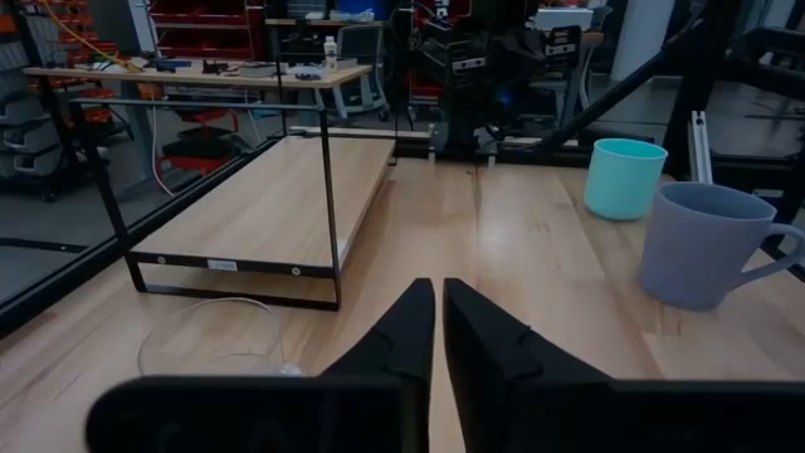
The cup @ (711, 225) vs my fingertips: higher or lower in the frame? higher
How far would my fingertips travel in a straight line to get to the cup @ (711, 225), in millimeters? 343 millimeters
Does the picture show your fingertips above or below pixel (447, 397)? above
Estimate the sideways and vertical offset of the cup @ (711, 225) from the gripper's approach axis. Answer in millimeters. right 249 millimeters, then down 58 millimeters
